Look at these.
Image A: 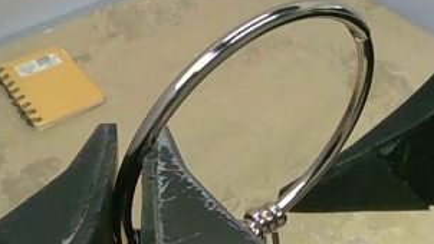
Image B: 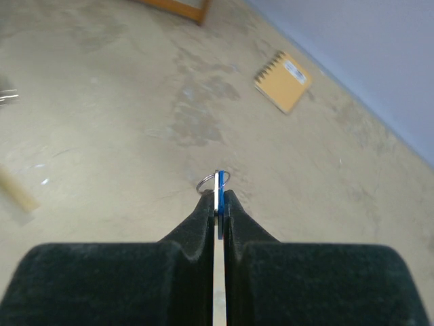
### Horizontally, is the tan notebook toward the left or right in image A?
left

